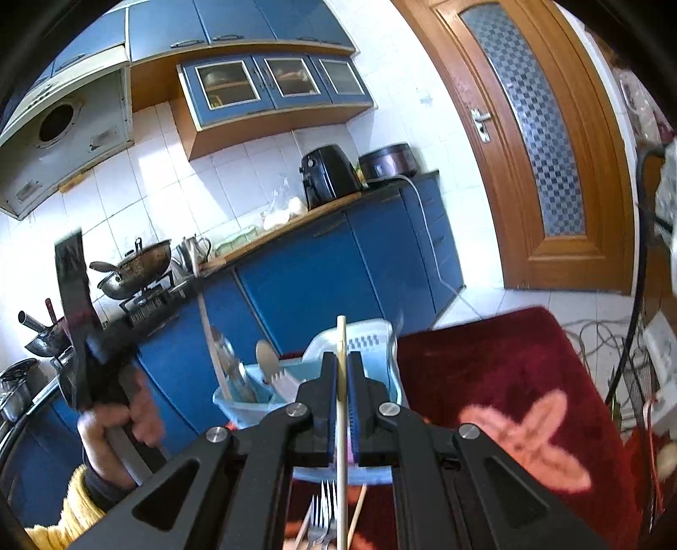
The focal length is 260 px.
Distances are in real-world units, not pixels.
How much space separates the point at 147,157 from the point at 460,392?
4.725ft

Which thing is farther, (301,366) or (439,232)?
(439,232)

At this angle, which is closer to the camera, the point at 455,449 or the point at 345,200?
the point at 455,449

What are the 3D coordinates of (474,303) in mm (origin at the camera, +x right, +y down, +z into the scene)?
(805, 62, 1404)

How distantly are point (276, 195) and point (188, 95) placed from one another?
0.638 meters

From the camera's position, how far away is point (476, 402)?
26.7cm

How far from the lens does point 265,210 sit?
127.2 centimetres

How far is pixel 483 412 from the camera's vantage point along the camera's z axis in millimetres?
248

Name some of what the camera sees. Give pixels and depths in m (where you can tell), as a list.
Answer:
- red cloth [487, 364]: 0.314 m
- chopstick [341, 338]
- light blue utensil basket [372, 338]

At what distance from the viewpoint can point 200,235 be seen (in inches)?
42.36

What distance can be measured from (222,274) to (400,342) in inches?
20.62

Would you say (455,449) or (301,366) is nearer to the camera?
(455,449)

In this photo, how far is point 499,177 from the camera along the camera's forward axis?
1051 millimetres

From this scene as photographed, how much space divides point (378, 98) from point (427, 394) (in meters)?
1.675

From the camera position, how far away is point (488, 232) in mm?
1297

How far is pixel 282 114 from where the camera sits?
1.000 meters

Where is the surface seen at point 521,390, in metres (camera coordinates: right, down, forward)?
(0.224, 0.119, 0.246)

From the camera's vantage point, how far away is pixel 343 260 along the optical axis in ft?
3.144
